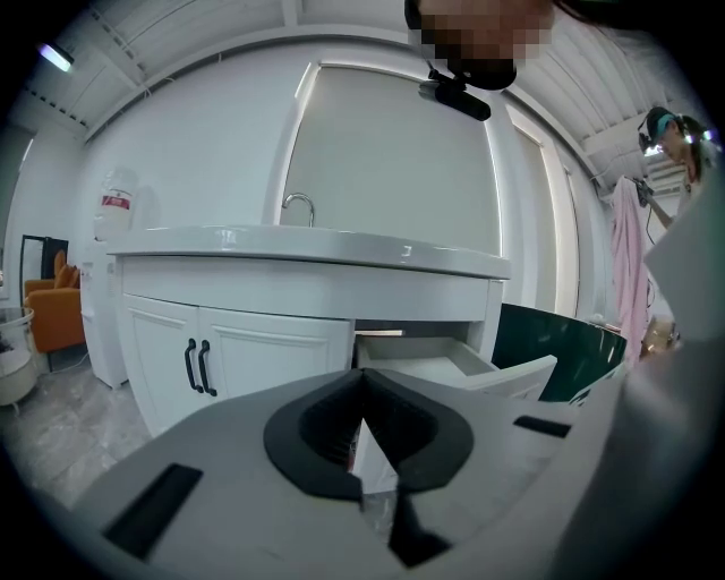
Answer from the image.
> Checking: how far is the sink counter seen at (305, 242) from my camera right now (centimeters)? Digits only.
24.6
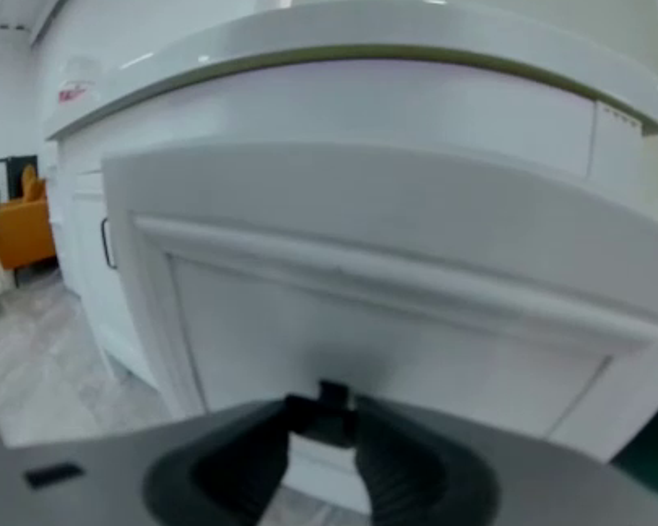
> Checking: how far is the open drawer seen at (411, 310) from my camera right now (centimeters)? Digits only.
8.9
